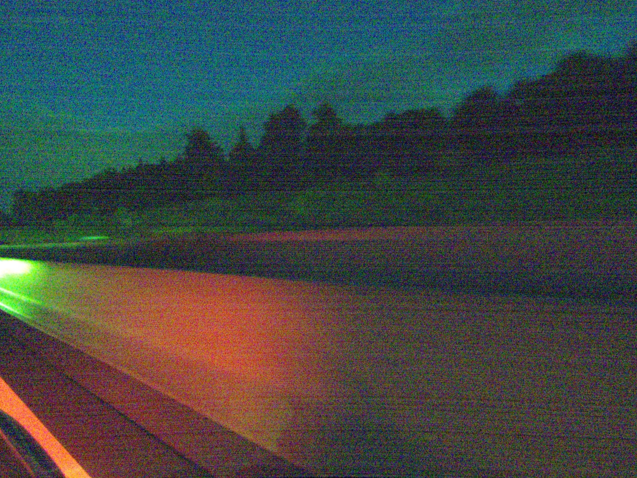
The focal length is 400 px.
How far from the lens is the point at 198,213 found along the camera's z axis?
2294 inches

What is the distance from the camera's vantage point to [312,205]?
41.2m

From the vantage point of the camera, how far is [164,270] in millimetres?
6280

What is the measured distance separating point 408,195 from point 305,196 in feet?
48.1

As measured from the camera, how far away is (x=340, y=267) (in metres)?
4.68

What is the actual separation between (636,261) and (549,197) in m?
24.6

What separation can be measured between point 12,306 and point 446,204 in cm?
2626

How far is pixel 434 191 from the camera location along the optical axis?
31.8m

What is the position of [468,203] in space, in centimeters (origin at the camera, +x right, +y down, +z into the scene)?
(1075, -249, 2797)

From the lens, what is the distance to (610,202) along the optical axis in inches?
823

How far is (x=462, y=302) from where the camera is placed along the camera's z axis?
2.12 meters

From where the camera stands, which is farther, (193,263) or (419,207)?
(419,207)

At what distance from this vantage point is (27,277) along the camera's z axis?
347 inches

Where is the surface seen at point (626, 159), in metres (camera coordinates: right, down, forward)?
(19.44, -4.88, 24.28)

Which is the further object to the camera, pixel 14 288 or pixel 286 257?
pixel 14 288

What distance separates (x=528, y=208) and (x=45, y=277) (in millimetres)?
24479

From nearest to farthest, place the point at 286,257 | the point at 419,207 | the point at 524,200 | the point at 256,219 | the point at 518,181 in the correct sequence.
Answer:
the point at 286,257
the point at 524,200
the point at 518,181
the point at 419,207
the point at 256,219

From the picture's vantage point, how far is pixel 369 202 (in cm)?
3551

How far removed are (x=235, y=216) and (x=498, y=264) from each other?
47.7 metres

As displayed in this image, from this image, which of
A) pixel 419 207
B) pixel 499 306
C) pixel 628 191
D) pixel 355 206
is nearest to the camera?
pixel 499 306

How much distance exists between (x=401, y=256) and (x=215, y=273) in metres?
3.20

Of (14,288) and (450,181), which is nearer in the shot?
(14,288)

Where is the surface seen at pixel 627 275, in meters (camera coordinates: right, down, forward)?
(2.29, 0.26, 2.85)
